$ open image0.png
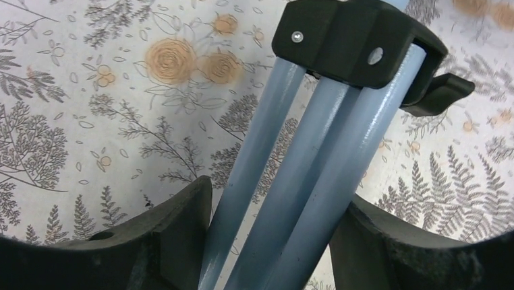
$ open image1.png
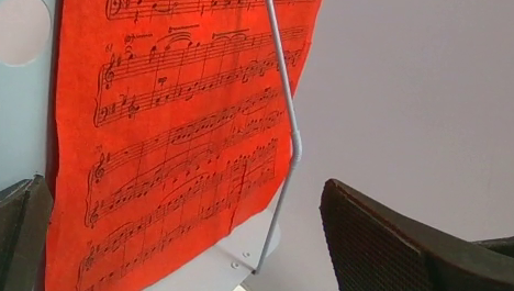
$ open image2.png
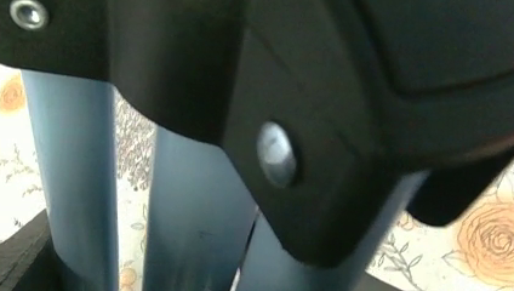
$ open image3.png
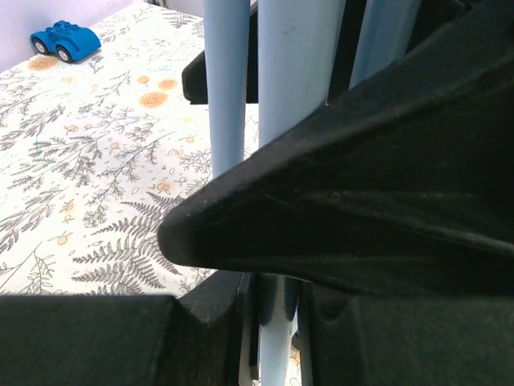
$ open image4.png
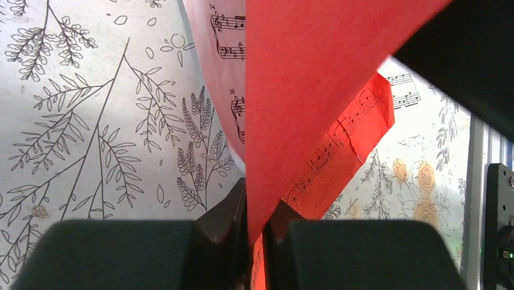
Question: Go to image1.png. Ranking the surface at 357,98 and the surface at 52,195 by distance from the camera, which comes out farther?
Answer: The surface at 357,98

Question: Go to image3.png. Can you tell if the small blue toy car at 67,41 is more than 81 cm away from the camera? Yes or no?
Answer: No

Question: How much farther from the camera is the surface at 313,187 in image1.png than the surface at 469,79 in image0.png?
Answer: 54.6 cm

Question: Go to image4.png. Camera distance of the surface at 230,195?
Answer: 11.0 cm

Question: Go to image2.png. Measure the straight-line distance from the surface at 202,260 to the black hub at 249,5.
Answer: 4.7 cm

